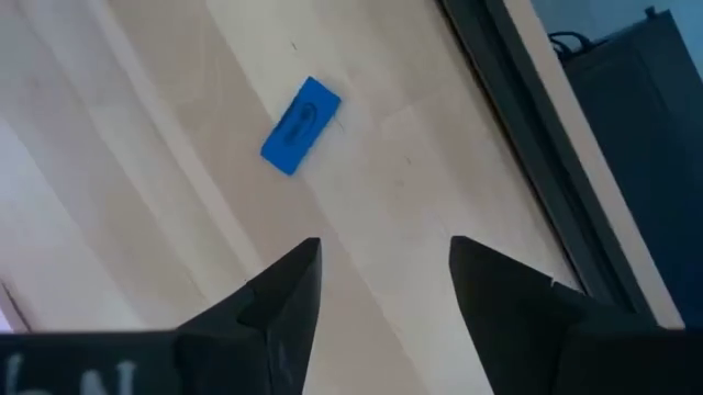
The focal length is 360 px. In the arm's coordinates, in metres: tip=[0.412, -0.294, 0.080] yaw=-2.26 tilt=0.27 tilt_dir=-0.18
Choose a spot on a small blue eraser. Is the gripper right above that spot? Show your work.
Small blue eraser: at (313, 108)
Going straight down, the gripper lands at: (390, 213)
Offset right in the picture ≈ -0.040 m
Offset up in the picture ≈ 0.054 m
Picture right, in the arm's axes = (cos(yaw), sin(yaw)) = (cos(-2.26), sin(-2.26)) = (-0.636, -0.772)
Picture up, in the arm's axes = (-sin(yaw), cos(yaw)) = (0.772, -0.636)
Move = offset right × picture right + offset up × picture up = -0.040 × (-0.636, -0.772) + 0.054 × (0.772, -0.636) = (0.067, -0.003) m
Goal = tip + move = (0.412, -0.294) + (0.067, -0.003) = (0.479, -0.297) m
Distance to move = √(0.067² + (-0.003)²) = 0.067 m
Lined up (within 0.02 m)? 0.067 ≥ 0.02, so no
